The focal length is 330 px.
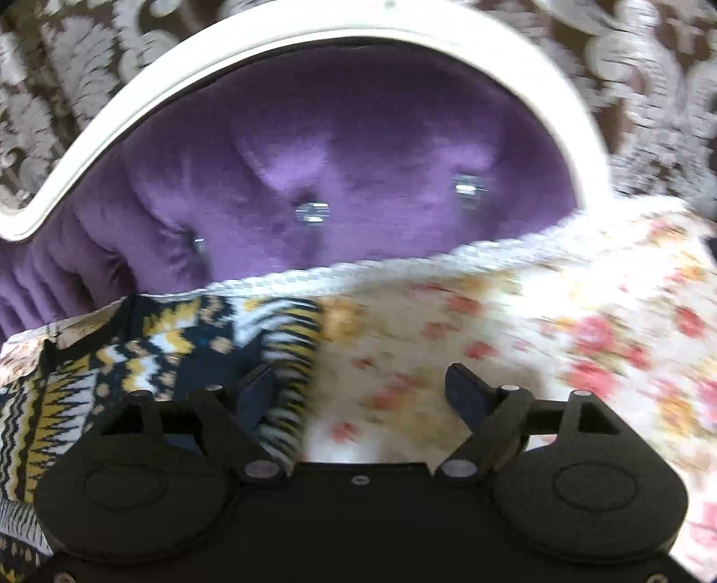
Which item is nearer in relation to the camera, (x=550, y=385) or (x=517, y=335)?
(x=550, y=385)

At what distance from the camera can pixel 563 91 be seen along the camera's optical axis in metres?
0.153

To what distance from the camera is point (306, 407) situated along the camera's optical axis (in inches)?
5.83

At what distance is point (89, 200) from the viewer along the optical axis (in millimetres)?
204

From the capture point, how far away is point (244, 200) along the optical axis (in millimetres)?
188

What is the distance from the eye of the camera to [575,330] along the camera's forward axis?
0.135 metres

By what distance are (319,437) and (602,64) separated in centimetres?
29.0

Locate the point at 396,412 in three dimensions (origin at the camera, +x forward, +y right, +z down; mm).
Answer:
(135, 14, 49)

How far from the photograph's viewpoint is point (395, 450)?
12.2 cm

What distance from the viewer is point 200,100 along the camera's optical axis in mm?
167

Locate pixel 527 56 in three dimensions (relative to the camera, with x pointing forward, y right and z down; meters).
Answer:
(0.145, 0.099, -0.145)

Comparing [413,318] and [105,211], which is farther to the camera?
[105,211]

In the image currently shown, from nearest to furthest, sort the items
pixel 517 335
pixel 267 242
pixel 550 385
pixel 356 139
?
pixel 550 385 → pixel 517 335 → pixel 356 139 → pixel 267 242

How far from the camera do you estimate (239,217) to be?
194 mm

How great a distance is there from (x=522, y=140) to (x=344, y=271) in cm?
13.2

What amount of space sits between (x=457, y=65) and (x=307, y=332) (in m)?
0.171

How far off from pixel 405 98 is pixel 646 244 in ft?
0.570

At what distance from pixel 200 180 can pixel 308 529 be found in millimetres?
201

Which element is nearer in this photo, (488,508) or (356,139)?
(488,508)

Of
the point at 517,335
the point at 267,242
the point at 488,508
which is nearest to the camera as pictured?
the point at 488,508

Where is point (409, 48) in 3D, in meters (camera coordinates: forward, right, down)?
(0.147, 0.026, -0.138)

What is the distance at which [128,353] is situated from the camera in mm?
185

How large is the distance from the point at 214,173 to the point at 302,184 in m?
0.057
